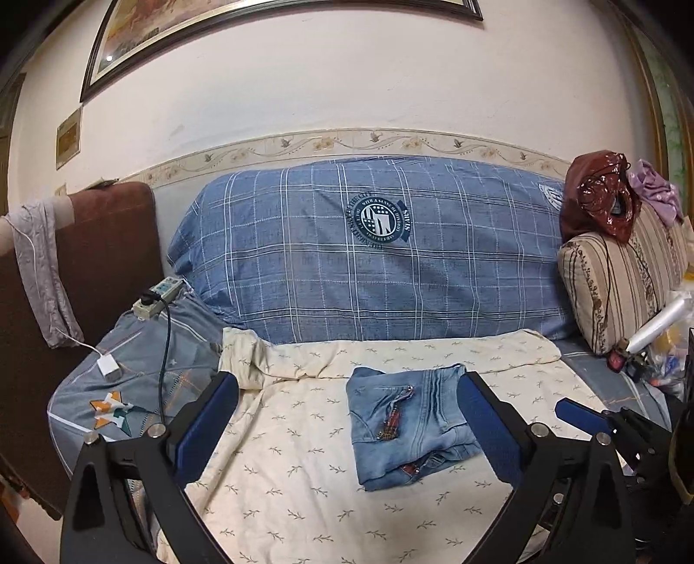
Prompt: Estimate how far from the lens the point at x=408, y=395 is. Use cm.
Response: The depth is 39.1 cm.

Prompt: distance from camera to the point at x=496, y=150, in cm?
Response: It's roughly 78.2 cm from the lens.

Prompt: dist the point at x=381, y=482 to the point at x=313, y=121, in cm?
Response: roughly 94.2 cm

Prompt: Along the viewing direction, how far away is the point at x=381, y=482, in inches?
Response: Looks like 11.0 in.

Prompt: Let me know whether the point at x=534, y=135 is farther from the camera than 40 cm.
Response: yep

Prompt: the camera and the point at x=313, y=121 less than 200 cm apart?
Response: yep

